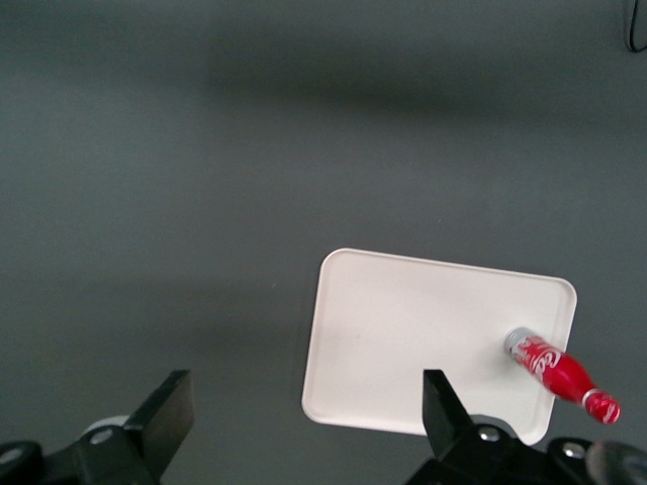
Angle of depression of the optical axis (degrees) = 83 degrees
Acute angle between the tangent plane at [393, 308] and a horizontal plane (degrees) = 0 degrees
